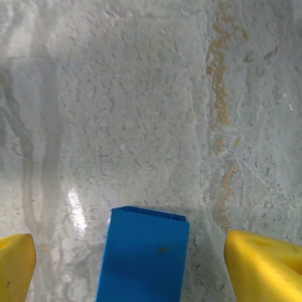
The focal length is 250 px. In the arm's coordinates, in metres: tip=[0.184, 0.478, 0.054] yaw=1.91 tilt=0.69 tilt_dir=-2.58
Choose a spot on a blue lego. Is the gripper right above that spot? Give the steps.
Blue lego: pixel (143, 255)
Going straight down, the gripper lands at: (131, 243)
Error right in the picture: about 0.005 m
Error up in the picture: about -0.004 m
Picture right, in the arm's axes = (cos(yaw), sin(yaw)) = (cos(1.91), sin(1.91)) = (-0.333, 0.943)
Picture up, in the arm's axes = (-sin(yaw), cos(yaw)) = (-0.943, -0.333)
Move = error right * picture right + error up * picture up = 0.005 * (-0.333, 0.943) + (-0.004) * (-0.943, -0.333) = (0.002, 0.006) m
Goal = tip + move = (0.184, 0.478) + (0.002, 0.006) = (0.186, 0.484) m
Distance to move = sqrt(0.002^2 + 0.006^2) = 0.006 m
Lined up (within 0.02 m)? 0.006 < 0.02, so yes
